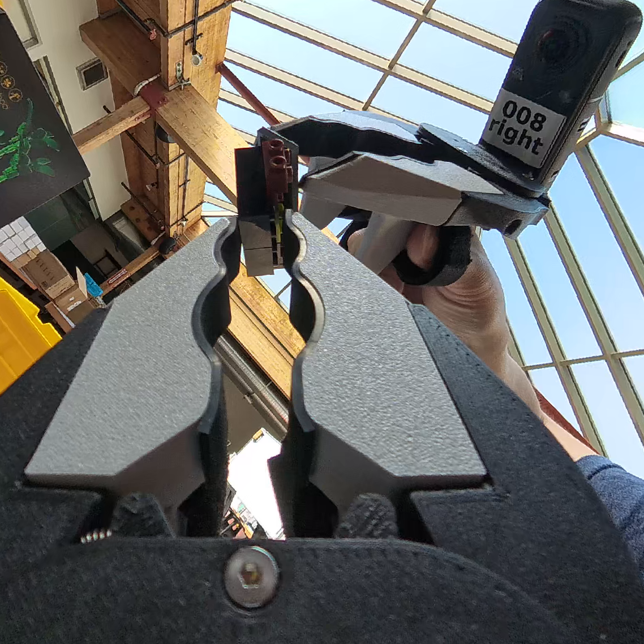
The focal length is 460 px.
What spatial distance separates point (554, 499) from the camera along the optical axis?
0.069 meters

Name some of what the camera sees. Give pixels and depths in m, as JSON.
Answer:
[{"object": "assembly", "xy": [260, 185], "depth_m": 0.136}]

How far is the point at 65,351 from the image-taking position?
8.1 cm

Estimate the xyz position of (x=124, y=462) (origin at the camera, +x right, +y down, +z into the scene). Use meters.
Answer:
(-0.029, 0.019, 0.066)

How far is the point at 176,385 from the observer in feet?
0.253

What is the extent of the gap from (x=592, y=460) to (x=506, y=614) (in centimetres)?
48.6

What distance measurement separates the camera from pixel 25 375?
75 mm

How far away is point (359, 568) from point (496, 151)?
260mm

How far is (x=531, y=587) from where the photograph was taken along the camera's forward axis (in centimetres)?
6.1

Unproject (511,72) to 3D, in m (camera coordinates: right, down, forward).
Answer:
(0.096, -0.132, 0.235)

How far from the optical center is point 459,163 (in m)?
0.226

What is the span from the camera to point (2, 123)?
14.61 inches

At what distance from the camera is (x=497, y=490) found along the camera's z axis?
70 millimetres
